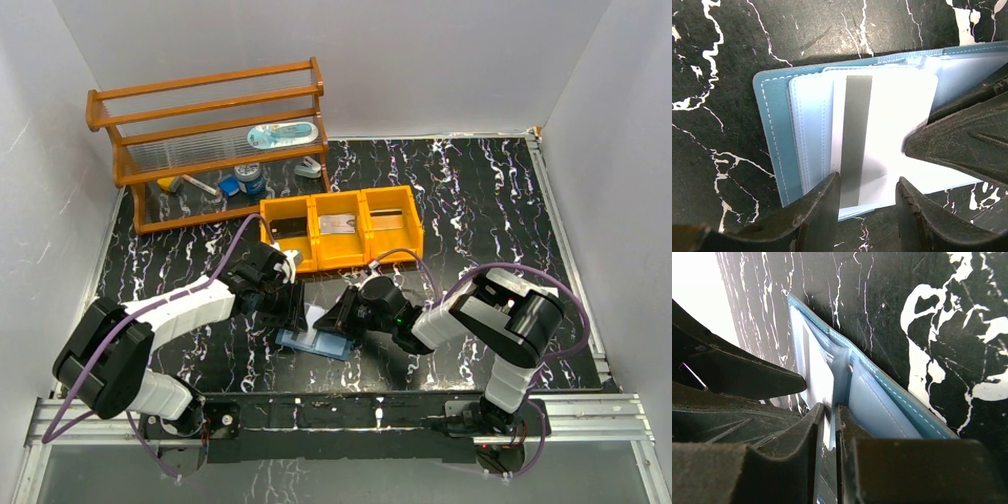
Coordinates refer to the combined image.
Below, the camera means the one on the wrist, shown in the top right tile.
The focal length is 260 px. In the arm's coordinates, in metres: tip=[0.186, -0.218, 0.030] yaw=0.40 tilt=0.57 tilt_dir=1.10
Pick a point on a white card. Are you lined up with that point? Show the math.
White card: pixel (890, 121)
Going straight down, the gripper lands at: (862, 174)
Error right in the image ≈ 0.017 m
Error up in the image ≈ 0.032 m
Image right, in the arm's axes = (cos(yaw), sin(yaw)) = (cos(0.40), sin(0.40)) = (0.921, 0.389)
Image up, in the arm's axes = (-sin(yaw), cos(yaw)) = (-0.389, 0.921)
Move = error right × image right + error up × image up = 0.017 × (0.921, 0.389) + 0.032 × (-0.389, 0.921) = (0.003, 0.036) m
Target = tip + move = (0.186, -0.218) + (0.003, 0.036) = (0.189, -0.182) m
Length of the move = √(0.003² + 0.036²) = 0.036 m
Lined up (within 0.02 m)? 0.036 ≥ 0.02, so no
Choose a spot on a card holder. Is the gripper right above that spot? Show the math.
Card holder: pixel (769, 121)
Going straight down, the gripper lands at: (862, 174)
Error right in the image ≈ -0.043 m
Error up in the image ≈ 0.041 m
Image right, in the arm's axes = (cos(yaw), sin(yaw)) = (cos(0.40), sin(0.40)) = (0.921, 0.389)
Image up, in the arm's axes = (-sin(yaw), cos(yaw)) = (-0.389, 0.921)
Move = error right × image right + error up × image up = -0.043 × (0.921, 0.389) + 0.041 × (-0.389, 0.921) = (-0.056, 0.021) m
Target = tip + move = (0.186, -0.218) + (-0.056, 0.021) = (0.130, -0.197) m
Length of the move = √((-0.056)² + 0.021²) = 0.060 m
Lined up (within 0.02 m)? 0.060 ≥ 0.02, so no
